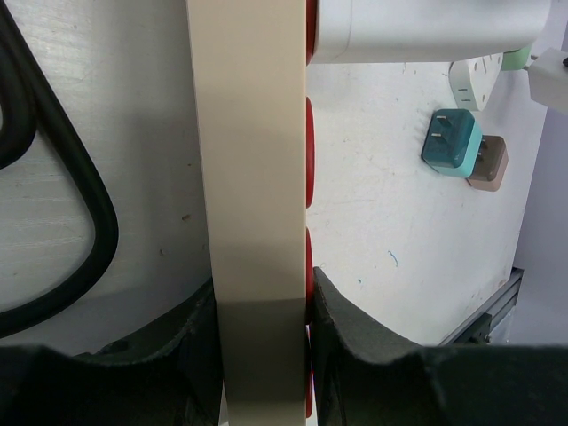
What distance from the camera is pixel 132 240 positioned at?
0.120 m

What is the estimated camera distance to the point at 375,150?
21.5 centimetres

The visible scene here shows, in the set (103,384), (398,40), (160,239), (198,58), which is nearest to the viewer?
(103,384)

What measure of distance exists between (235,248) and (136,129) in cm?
5.3

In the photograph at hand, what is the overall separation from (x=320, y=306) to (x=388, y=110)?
15.5cm

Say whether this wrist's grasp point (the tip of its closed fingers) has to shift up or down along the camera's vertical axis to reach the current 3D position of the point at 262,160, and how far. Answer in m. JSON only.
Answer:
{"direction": "up", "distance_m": 0.039}

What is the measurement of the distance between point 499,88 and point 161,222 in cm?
36.8

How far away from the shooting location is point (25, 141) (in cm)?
8.6

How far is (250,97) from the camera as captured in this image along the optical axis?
88 millimetres

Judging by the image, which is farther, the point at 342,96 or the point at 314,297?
the point at 342,96

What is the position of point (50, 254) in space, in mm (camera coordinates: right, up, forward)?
(-72, -12, 103)

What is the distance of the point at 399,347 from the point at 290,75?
0.068 m

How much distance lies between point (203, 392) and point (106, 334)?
2.04 inches

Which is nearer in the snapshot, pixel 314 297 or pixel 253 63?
pixel 253 63

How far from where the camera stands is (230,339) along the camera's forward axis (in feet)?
0.358

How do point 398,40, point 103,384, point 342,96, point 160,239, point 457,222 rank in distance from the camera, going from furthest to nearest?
point 457,222 → point 342,96 → point 160,239 → point 398,40 → point 103,384

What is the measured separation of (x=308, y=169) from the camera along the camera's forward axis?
0.105 meters

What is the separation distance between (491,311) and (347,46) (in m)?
0.559

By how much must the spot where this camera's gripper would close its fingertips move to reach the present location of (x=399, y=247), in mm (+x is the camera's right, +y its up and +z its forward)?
(93, 0, 119)

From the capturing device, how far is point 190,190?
0.131 m

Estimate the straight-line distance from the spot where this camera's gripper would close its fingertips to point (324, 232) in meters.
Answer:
0.056

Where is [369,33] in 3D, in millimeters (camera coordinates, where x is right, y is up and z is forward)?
(24, 55, 103)

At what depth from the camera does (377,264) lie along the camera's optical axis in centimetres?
24.7

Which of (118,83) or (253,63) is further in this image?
(118,83)

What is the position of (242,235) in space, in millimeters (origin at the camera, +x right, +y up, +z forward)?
(-13, -6, 99)

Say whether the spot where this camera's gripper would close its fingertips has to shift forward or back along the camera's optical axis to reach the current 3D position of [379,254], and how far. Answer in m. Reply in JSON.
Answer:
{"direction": "forward", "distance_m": 0.098}

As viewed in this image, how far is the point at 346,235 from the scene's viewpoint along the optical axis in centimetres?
21.2
